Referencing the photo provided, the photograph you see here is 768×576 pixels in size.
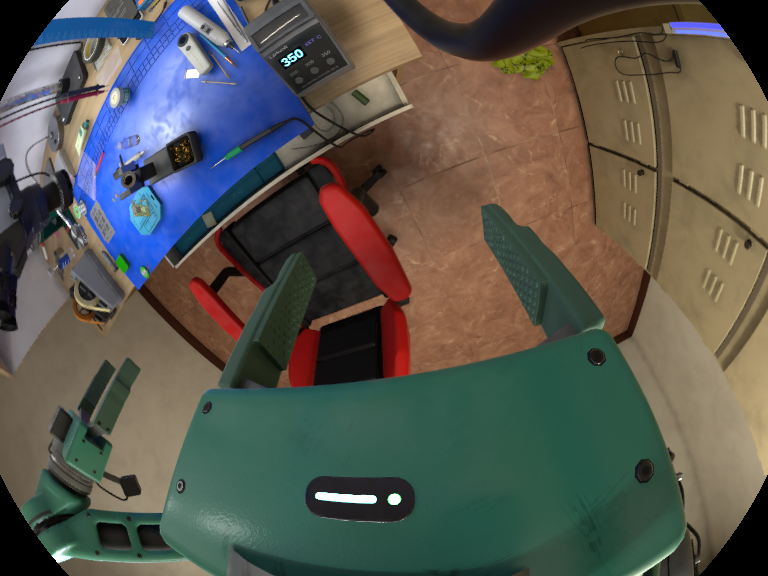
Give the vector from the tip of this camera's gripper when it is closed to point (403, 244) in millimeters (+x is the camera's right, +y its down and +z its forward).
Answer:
(93, -193, 1128)

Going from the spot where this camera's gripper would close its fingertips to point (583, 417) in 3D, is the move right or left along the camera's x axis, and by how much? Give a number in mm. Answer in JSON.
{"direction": "right", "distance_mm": 28}

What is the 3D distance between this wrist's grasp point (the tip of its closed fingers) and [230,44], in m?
0.398

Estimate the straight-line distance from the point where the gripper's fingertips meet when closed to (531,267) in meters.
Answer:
0.081

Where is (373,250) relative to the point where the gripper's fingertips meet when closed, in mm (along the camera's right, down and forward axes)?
(-27, -55, 398)

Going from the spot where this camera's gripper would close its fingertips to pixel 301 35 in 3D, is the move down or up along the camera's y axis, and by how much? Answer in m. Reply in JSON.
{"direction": "up", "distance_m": 0.237}

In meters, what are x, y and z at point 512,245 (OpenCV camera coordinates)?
(0.051, -0.017, 0.093)

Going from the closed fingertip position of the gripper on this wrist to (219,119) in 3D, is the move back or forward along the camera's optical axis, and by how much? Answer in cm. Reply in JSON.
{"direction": "forward", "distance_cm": 14.2}

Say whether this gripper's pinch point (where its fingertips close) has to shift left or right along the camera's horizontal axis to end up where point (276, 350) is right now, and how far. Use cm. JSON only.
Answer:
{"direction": "left", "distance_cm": 5.1}

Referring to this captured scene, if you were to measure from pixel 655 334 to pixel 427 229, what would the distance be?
213.7 cm

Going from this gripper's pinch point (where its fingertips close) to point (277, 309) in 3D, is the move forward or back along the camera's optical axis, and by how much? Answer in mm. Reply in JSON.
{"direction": "back", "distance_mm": 34}

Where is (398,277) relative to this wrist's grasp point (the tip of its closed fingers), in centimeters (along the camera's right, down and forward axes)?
(2.8, 0.1, 44.0)

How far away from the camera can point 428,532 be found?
25mm

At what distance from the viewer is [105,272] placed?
46.0 centimetres

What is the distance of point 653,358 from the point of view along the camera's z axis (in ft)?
4.224

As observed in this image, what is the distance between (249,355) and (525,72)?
4.273ft

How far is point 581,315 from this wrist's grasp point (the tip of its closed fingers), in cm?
10.6

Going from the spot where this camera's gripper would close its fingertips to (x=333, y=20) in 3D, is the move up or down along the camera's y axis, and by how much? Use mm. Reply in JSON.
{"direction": "up", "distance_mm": 338}

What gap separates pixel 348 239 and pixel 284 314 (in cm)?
42.7

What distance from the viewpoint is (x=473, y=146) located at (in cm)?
95.3
